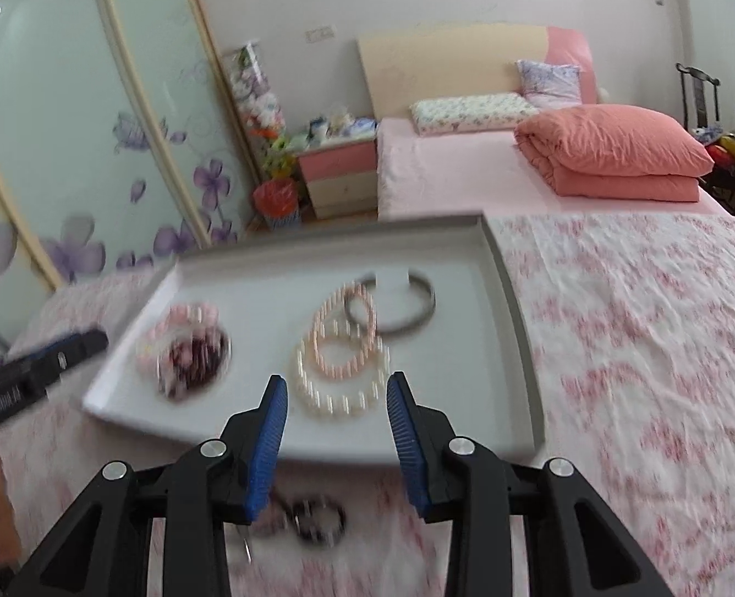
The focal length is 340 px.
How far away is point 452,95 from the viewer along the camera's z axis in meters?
1.69

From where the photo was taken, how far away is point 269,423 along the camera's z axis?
0.285ft

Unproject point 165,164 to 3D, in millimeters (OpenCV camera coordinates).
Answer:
(-894, -608, 1246)

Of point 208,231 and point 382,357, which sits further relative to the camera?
point 208,231

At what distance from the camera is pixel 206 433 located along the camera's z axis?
19.2 centimetres

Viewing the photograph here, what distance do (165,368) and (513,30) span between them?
2244 millimetres

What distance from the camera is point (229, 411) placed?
20.3 centimetres

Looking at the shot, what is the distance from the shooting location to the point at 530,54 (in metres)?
1.46

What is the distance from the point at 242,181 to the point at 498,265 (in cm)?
207.6

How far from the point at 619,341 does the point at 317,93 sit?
2.12 metres

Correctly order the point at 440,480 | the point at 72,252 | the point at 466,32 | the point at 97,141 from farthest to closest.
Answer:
the point at 466,32, the point at 97,141, the point at 72,252, the point at 440,480

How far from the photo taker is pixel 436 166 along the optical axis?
1204 millimetres

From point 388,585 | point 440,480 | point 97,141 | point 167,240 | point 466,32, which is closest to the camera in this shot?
point 440,480

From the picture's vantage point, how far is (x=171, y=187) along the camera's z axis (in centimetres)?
131.2

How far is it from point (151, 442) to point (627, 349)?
0.34 meters

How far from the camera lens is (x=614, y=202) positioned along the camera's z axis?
842 millimetres

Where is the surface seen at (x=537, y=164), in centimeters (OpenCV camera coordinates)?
(63.2, -48.4, 106.7)

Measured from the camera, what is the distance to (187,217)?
4.685 ft

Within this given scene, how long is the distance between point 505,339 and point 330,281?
0.15m

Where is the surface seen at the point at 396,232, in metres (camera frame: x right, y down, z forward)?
(0.026, -0.057, 0.291)

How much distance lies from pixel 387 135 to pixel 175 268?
154.2cm

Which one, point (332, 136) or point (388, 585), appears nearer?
point (388, 585)

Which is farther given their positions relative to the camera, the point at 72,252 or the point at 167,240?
the point at 167,240
